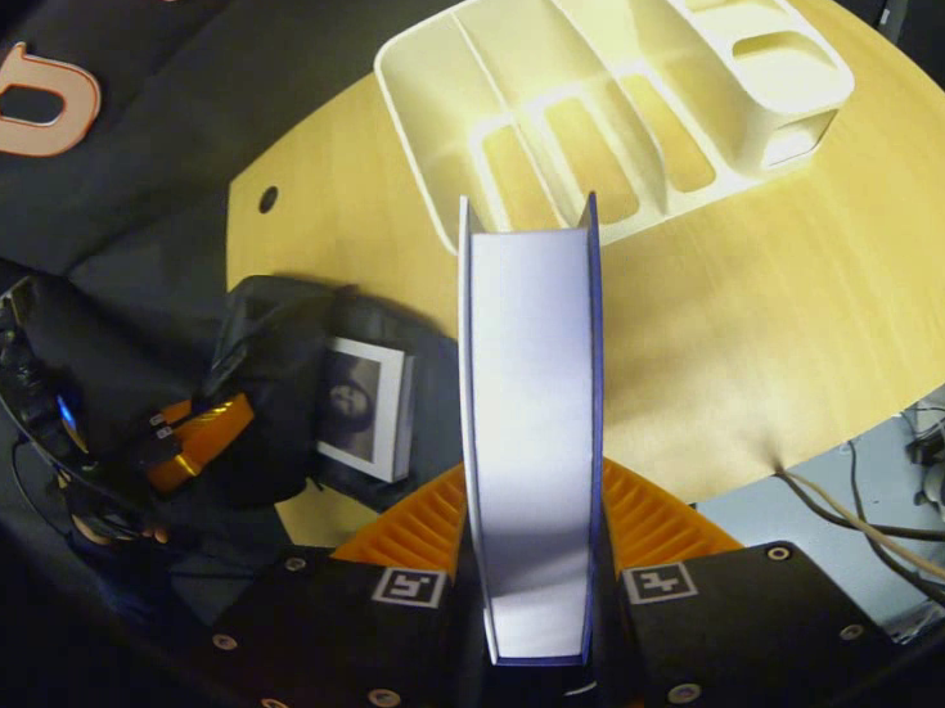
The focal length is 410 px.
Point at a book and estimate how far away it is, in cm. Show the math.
Position in the image: (531, 402)
Opposite edges: (463, 431), (602, 431)
Span in pixels = 602 - 463 = 139 px
Real span: about 3.7 cm
Distance = focal length * real span / span in pixels = 410 * 3.7 / 139 = 10.9 cm
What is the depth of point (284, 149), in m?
0.611
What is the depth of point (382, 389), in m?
0.396
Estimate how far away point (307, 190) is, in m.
0.560
